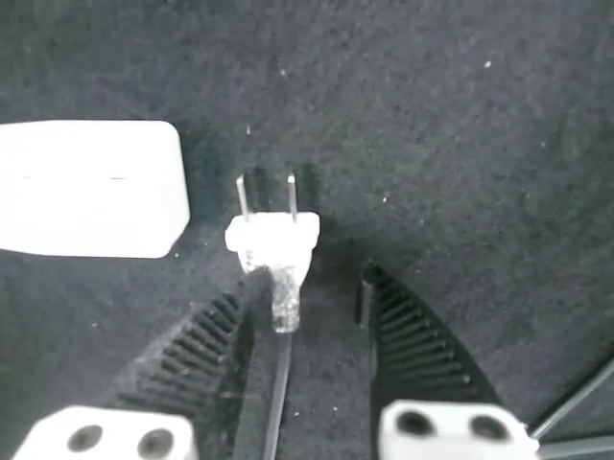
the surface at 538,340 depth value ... 13 cm
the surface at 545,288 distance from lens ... 13 cm
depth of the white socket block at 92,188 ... 10 cm
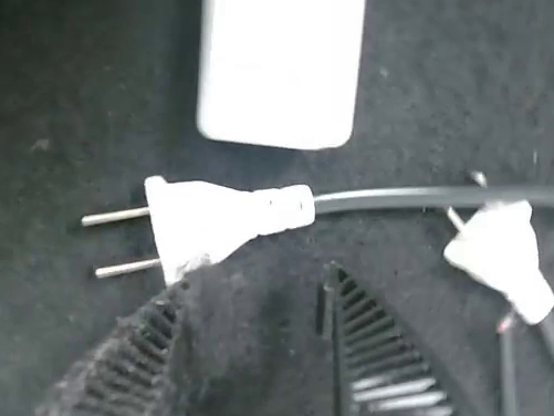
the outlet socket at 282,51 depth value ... 10 cm
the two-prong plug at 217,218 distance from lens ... 12 cm
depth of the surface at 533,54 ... 15 cm
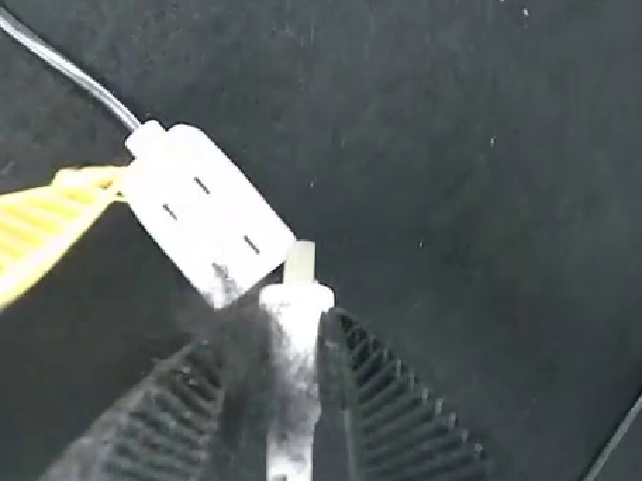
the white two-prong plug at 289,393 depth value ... 12 cm
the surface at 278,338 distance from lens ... 12 cm
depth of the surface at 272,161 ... 19 cm
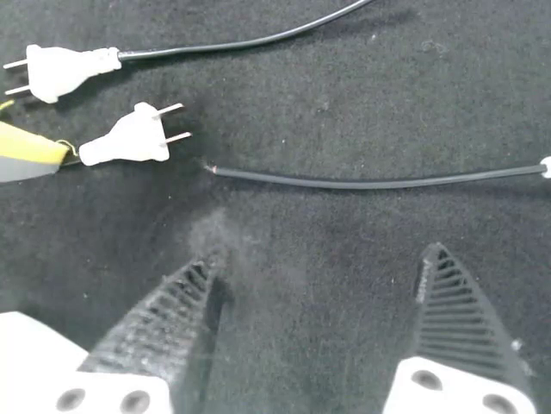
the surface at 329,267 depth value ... 16 cm
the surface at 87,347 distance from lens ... 17 cm
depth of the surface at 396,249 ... 16 cm
